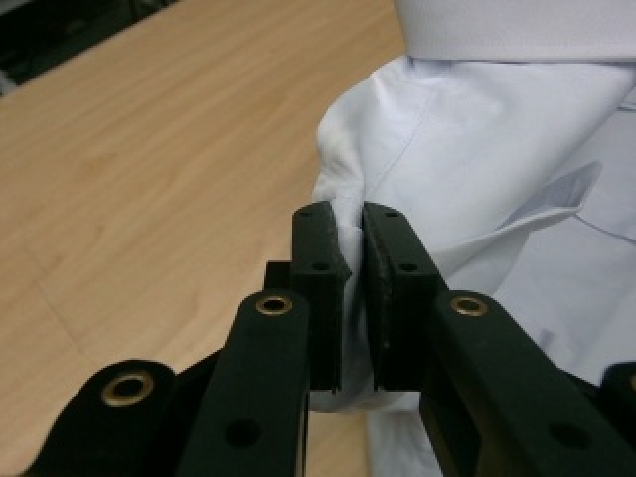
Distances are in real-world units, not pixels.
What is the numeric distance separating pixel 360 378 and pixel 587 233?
0.215 metres

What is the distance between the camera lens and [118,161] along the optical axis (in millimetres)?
340

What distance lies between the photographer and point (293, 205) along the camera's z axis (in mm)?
289

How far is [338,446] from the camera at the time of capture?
19.9cm

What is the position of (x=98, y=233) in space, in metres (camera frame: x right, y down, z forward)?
(-0.152, -0.003, 0.296)

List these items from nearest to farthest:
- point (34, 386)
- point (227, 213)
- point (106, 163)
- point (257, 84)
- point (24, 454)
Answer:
point (24, 454) → point (34, 386) → point (227, 213) → point (106, 163) → point (257, 84)

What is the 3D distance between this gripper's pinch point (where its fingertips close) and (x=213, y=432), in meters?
0.068

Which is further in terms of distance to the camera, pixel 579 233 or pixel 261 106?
pixel 261 106

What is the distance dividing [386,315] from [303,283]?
1.6 cm

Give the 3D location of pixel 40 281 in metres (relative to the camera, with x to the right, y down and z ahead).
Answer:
(-0.181, 0.028, 0.276)

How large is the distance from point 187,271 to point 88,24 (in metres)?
2.241

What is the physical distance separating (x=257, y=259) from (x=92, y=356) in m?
0.108

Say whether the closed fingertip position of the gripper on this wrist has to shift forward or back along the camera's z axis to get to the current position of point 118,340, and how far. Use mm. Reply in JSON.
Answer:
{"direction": "forward", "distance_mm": 132}

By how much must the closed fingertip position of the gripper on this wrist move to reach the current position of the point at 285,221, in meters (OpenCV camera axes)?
(-0.029, -0.013, 0.171)

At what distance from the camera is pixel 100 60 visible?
440 millimetres

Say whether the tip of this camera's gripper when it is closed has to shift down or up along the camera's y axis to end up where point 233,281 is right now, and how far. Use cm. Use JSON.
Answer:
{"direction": "down", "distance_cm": 2.4}

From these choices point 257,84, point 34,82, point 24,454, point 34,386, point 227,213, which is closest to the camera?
point 24,454

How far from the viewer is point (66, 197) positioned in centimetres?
32.2

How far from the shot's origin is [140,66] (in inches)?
16.66

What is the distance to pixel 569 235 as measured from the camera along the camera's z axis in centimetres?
24.9

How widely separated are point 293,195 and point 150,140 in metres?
0.143

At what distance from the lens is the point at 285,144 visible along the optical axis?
0.327 m

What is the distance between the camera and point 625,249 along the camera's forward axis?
0.238m

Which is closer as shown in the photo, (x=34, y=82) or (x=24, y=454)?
(x=24, y=454)

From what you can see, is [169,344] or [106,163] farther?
[106,163]

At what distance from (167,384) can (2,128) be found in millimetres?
442

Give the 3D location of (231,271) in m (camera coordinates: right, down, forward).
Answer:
(-0.053, 0.020, 0.264)
